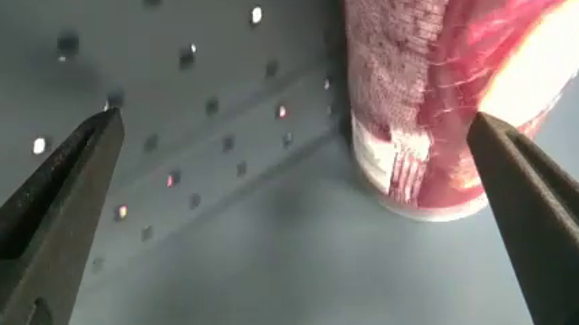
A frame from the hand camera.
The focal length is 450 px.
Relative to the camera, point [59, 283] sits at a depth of 9 cm.
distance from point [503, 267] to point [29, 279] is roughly 18 cm
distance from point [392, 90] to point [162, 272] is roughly 13 cm
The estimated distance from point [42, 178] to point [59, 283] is 2 cm.
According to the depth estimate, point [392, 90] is 15 cm from the camera.
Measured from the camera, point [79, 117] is 13 cm away.
